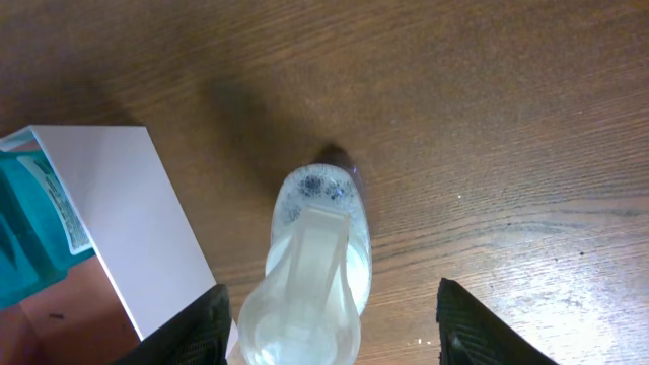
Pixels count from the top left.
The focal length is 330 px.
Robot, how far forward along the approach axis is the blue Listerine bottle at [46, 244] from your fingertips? Roughly 5.8 cm.
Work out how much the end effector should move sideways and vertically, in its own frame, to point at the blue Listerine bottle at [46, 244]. It's 13.4 cm left and 2.3 cm down.
